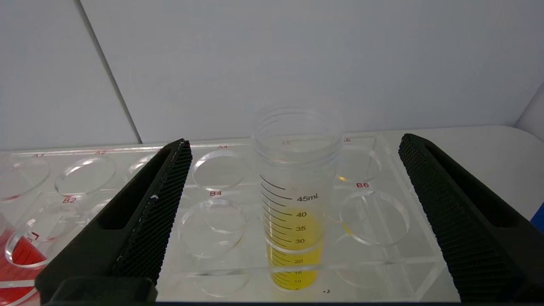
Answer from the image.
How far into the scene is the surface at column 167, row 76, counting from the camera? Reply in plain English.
The surface at column 167, row 76 sits about 240 millimetres away.
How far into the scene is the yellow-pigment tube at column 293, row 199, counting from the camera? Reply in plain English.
The yellow-pigment tube at column 293, row 199 sits about 94 millimetres away.
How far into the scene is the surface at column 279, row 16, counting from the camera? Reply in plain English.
The surface at column 279, row 16 sits about 213 millimetres away.
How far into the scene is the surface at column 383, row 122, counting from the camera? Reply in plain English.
The surface at column 383, row 122 sits about 286 millimetres away.
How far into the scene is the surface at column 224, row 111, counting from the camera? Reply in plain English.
The surface at column 224, row 111 sits about 266 millimetres away.
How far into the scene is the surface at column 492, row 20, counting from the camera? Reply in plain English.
The surface at column 492, row 20 sits about 223 millimetres away.
